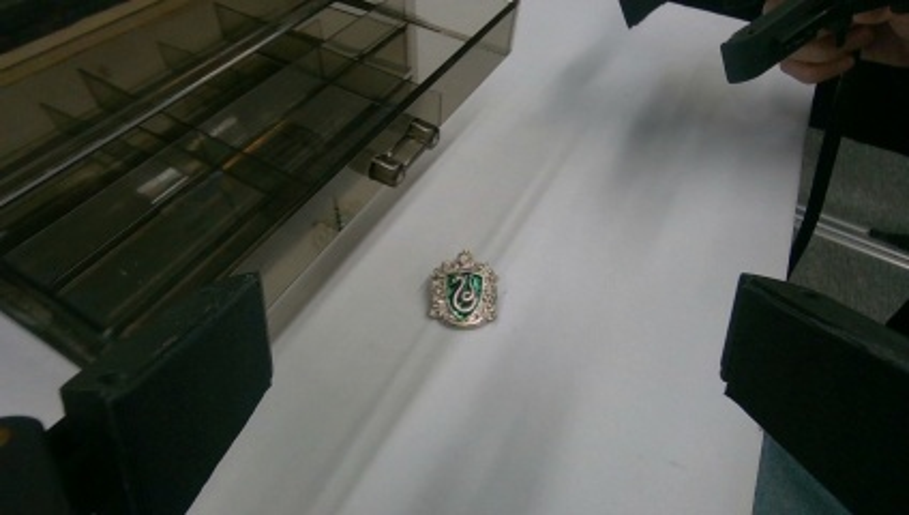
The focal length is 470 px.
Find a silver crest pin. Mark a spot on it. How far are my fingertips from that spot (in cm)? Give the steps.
Where the fingertips would meet: at (494, 288), depth ≈ 11.4 cm
Silver crest pin: at (462, 284), depth ≈ 23.2 cm
Forward = object depth − fingertip depth = 23.2 − 11.4 = 11.8 cm
Right of the fingertips ≈ -0.6 cm
Down from the fingertips ≈ 0.6 cm
Straight-line distance = √(forward² + right² + down²) = √(11.8² + (-0.6)² + 0.6²) = 11.8 cm
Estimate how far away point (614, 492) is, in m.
0.190
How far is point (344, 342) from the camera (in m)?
0.224
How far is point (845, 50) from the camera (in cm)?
26.6
